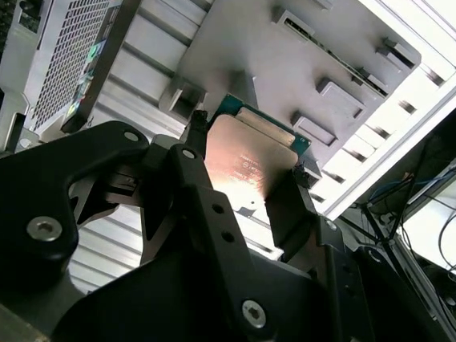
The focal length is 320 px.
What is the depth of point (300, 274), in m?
0.091
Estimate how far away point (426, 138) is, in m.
1.301
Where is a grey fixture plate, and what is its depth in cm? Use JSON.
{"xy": [238, 38], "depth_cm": 33.1}
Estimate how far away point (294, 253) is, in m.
0.119
